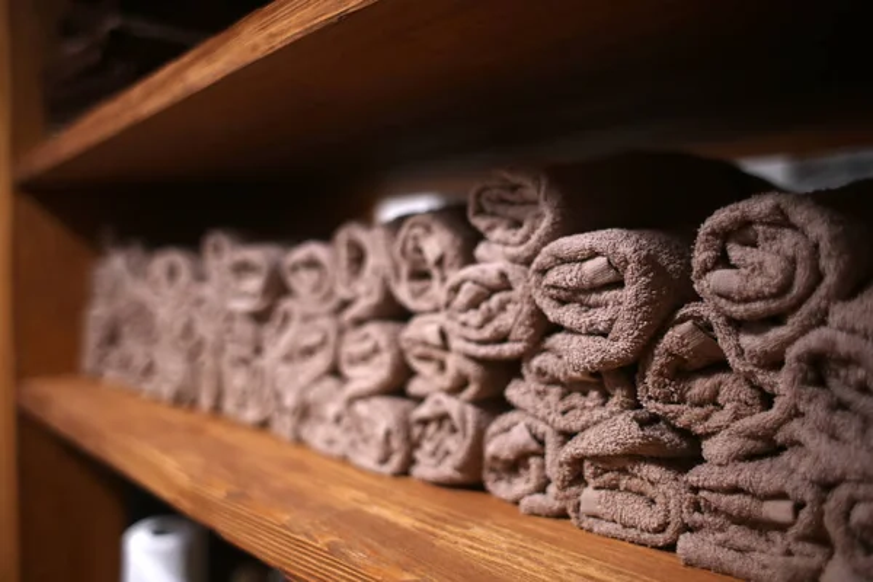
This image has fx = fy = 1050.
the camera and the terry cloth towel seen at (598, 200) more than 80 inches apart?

no

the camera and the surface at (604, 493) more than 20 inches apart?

yes

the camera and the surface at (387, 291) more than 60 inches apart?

no

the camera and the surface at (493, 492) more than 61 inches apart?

no

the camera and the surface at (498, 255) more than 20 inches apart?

yes

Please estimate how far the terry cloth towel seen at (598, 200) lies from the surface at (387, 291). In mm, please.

257 millimeters

